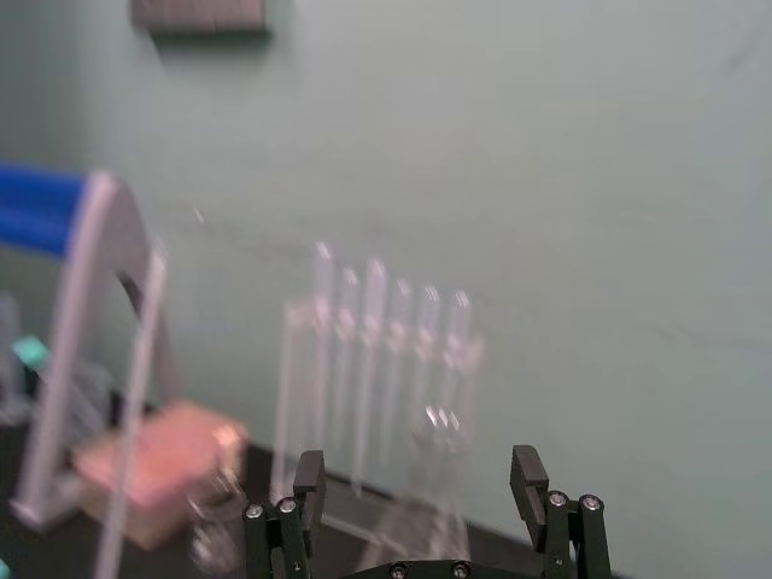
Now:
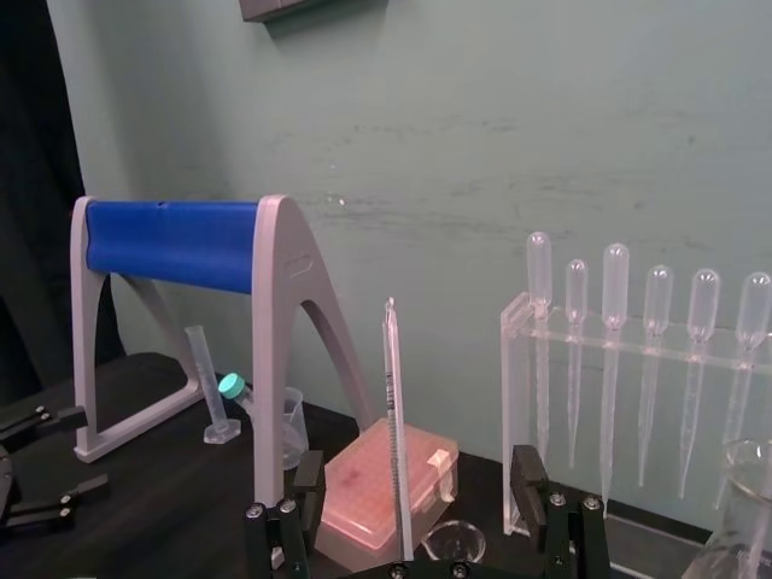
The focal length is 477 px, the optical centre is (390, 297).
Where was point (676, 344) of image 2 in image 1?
[411, 345]
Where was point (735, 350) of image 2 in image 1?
[448, 352]
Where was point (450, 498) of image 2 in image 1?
[231, 477]
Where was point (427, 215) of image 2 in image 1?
[276, 240]
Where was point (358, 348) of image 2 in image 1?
[193, 359]
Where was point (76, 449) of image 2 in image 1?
out of view
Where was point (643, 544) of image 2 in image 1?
[382, 517]
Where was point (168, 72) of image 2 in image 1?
[40, 53]
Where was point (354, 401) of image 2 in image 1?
[160, 384]
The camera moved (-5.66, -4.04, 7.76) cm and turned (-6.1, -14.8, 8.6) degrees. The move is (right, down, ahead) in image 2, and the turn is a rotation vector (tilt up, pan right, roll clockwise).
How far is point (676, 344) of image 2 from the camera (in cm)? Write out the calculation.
Match in image 1: (411, 345)
Lens distortion: small
Corrected for the turn = (411, 345) rotated by (6.1, 14.8, -8.6) degrees = (541, 282)
Parallax in x = 541 - 676 = -135 px
Pixels from centre = 541 - 390 = 151 px
Depth = (focal length * move right - pixels from centre * move ahead) / parallax = (477 * (-5.66) - 151 * 7.76) / (-135) = (-2699.82 - 1171.76) / (-135) = -3871.58 / (-135) = 28.7 cm
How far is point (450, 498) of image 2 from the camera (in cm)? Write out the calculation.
Match in image 1: (231, 477)
Lens distortion: small
Corrected for the turn = (231, 477) rotated by (6.1, 14.8, -8.6) degrees = (385, 426)
Parallax in y = 426 - 498 = -72 px
Pixels from centre = 426 - 297 = 129 px
Depth = (focal length * move down - pixels from centre * move ahead) / parallax = (477 * (-4.04) - 129 * 7.76) / (-72) = (-1927.08 - 1001.04) / (-72) = -2928.12 / (-72) = 40.7 cm
